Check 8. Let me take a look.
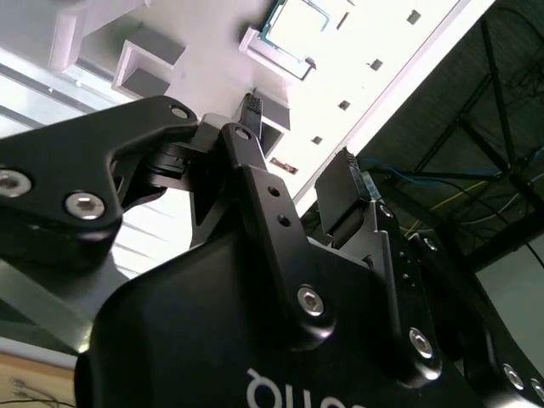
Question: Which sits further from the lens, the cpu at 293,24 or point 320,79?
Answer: point 320,79

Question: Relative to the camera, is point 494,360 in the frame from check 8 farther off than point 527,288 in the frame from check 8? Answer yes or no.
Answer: no

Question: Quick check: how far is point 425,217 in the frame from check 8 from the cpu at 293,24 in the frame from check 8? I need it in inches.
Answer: 54.1

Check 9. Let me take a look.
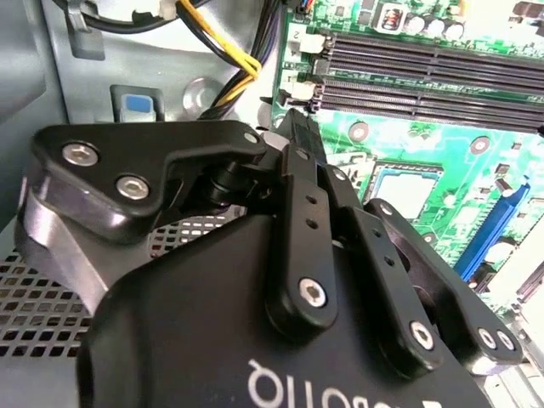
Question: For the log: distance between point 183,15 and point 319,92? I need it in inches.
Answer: 2.8

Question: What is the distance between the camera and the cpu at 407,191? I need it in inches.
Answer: 8.2

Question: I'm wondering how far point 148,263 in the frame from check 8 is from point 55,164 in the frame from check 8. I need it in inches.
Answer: 14.9

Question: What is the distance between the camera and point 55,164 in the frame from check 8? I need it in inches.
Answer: 2.7

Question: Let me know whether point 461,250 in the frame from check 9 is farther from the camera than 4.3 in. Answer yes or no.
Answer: yes

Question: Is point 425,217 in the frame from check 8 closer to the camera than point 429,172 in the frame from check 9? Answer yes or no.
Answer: no

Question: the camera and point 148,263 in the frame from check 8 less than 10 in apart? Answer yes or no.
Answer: no

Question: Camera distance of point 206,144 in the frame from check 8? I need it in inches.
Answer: 4.4

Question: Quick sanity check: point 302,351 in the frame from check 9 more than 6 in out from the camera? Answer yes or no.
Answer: no

